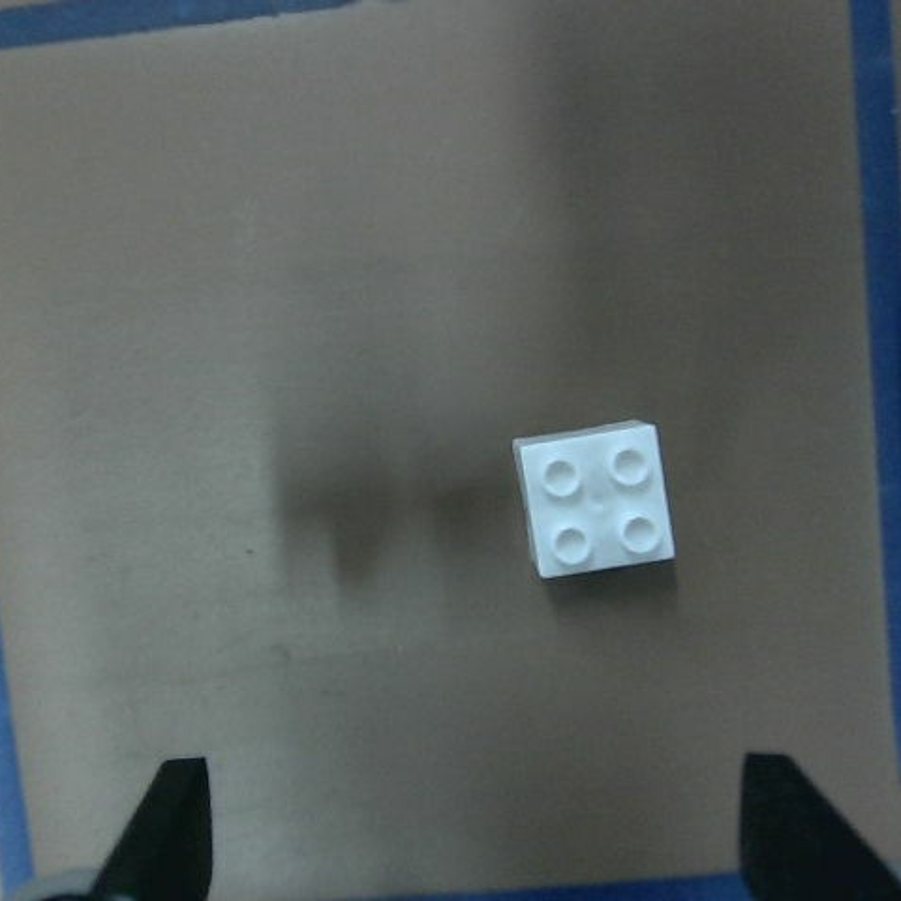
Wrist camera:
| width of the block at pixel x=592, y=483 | 3.1 cm |
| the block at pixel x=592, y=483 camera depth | 19.8 cm |
